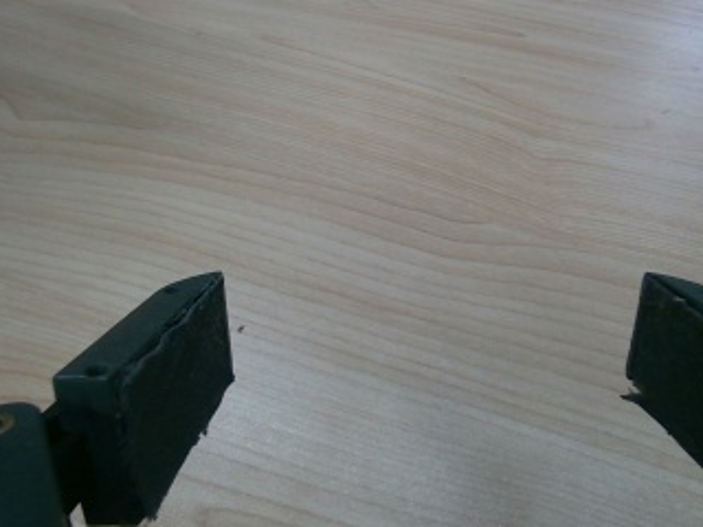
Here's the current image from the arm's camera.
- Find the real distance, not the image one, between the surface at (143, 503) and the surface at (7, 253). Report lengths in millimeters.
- Best guess: 156 mm.
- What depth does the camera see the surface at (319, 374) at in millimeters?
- 153 mm.
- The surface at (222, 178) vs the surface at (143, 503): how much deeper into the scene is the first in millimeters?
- Approximately 136 mm.
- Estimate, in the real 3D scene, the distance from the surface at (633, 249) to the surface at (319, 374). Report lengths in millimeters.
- Close to 129 mm.
